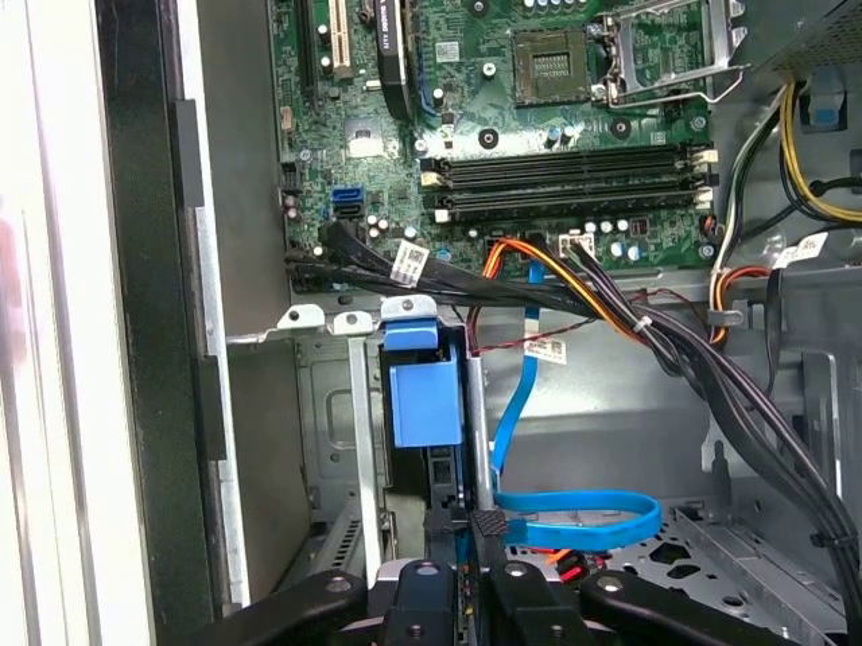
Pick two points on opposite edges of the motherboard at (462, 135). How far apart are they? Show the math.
True size: about 24.6 cm
Endpoints: (279, 135), (709, 135)
Size in the image = 709 - 279 = 430 px
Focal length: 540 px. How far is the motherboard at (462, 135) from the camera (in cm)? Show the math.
Depth = focal length * true size / size in the image = 540 * 24.6 / 430 = 30.9 cm
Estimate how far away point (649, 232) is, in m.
0.30
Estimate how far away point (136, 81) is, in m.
0.15
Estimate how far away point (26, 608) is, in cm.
34.4
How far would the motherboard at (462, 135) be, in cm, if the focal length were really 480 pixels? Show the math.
Depth = focal length * true size / size in the image = 480 * 24.6 / 430 = 27.5 cm
